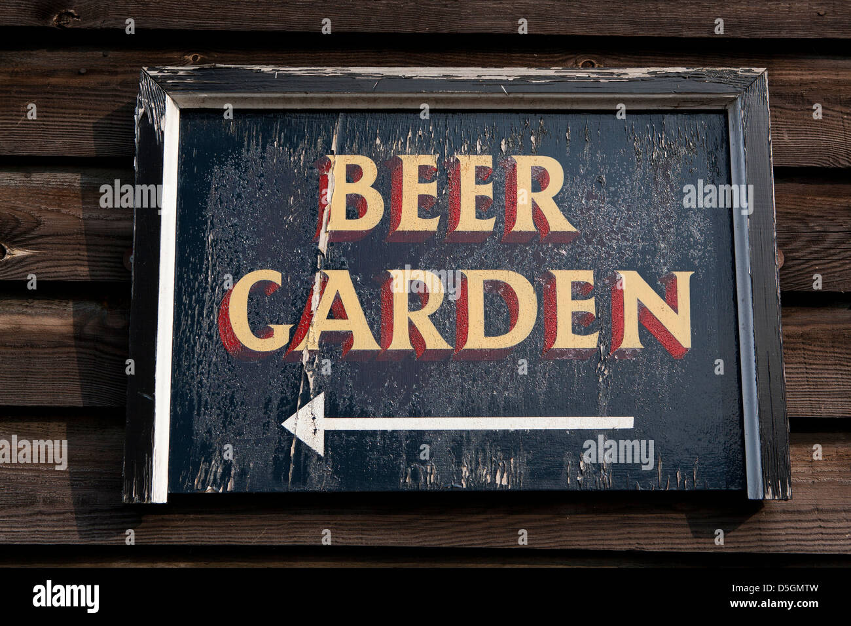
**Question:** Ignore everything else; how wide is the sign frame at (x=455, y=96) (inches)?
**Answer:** 29.7 inches.

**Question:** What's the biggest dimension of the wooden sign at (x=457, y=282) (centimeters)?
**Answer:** 75.5 centimeters.

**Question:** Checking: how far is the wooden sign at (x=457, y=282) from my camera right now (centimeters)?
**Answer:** 92.6 centimeters.

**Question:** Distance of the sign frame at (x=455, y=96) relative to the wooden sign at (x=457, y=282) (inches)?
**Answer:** 8.8 inches.

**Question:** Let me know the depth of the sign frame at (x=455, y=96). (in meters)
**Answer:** 0.938 meters.

